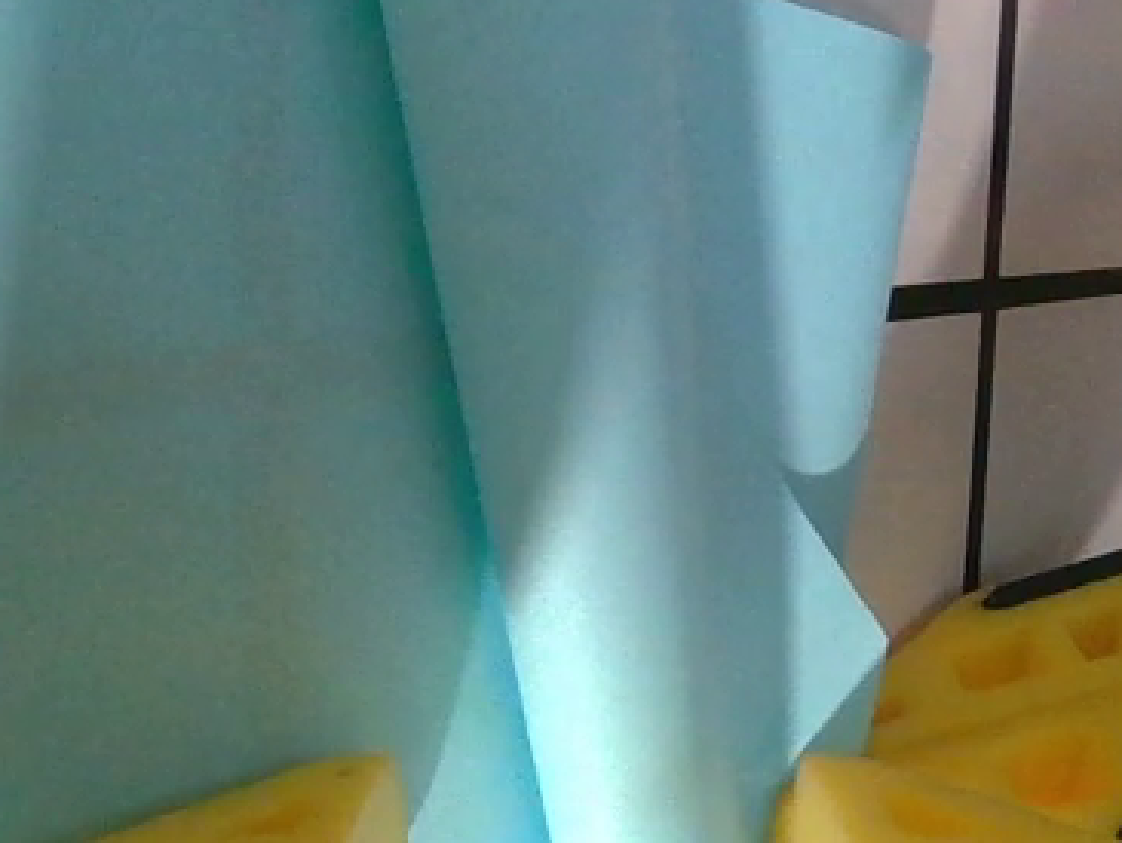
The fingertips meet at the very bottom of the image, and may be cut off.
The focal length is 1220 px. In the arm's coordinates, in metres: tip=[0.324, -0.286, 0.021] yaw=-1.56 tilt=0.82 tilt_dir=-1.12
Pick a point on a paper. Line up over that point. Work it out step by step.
Paper: pixel (216, 400)
Spot straight below the gripper: (592, 813)
Error right in the picture ≈ -0.023 m
Error up in the picture ≈ 0.034 m
Picture right, in the arm's axes = (cos(yaw), sin(yaw)) = (cos(-1.56), sin(-1.56)) = (0.011, -1.000)
Picture up, in the arm's axes = (-sin(yaw), cos(yaw)) = (1.000, 0.011)
Move = error right · picture right + error up · picture up = -0.023 · (0.011, -1.000) + 0.034 · (1.000, 0.011) = (0.034, 0.023) m
Target = tip + move = (0.324, -0.286) + (0.034, 0.023) = (0.358, -0.263) m
Length of the move = √(0.034² + 0.023²) = 0.041 m
Already lined up (within 0.02 m)? 0.041 ≥ 0.02, so no
